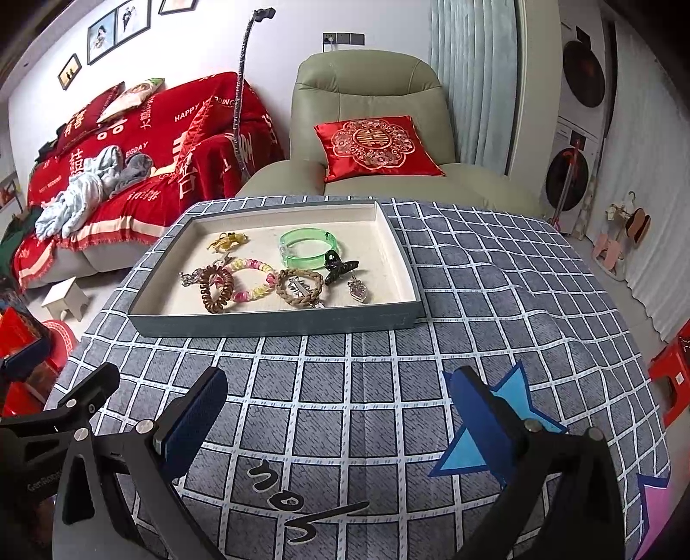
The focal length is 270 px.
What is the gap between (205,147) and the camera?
0.717 meters

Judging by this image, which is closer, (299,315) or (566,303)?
(299,315)

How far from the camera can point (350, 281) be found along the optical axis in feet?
0.917

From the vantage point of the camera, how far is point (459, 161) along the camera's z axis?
1115mm

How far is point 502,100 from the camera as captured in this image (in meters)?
0.720

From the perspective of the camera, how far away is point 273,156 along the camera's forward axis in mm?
1296

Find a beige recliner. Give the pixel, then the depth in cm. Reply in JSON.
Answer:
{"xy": [367, 125], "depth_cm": 87.4}

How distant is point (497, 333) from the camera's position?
0.228 metres

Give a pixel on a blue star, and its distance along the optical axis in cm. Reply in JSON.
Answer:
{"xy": [513, 390], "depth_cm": 18.2}

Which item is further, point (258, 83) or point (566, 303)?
point (258, 83)

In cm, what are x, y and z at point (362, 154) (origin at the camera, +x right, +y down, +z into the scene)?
(8.2, -47.3, 80.9)

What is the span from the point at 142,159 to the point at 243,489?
165.9 cm

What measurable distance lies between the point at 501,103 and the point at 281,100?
121.2 cm

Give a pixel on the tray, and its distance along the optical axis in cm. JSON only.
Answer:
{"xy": [276, 321], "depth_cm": 21.8}

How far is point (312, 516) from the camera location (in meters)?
0.125

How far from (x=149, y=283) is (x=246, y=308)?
13.0 centimetres

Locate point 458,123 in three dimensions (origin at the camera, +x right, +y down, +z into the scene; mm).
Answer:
(603, -852, 1024)

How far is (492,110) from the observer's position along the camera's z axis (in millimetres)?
771

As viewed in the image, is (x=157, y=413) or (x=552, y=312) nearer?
(x=157, y=413)

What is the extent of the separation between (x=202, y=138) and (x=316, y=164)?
1.600 ft
